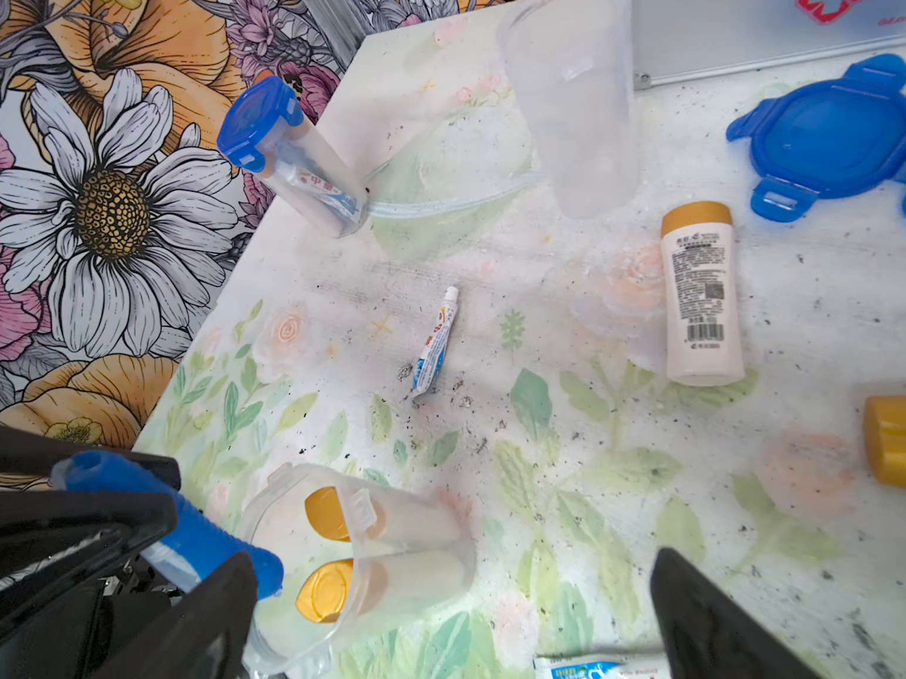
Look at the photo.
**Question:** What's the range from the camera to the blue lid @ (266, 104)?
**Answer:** About 14.2 in from the camera.

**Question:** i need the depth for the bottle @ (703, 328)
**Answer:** Roughly 9.5 in from the viewpoint.

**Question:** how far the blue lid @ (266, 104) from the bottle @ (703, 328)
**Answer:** It's about 15.4 in.

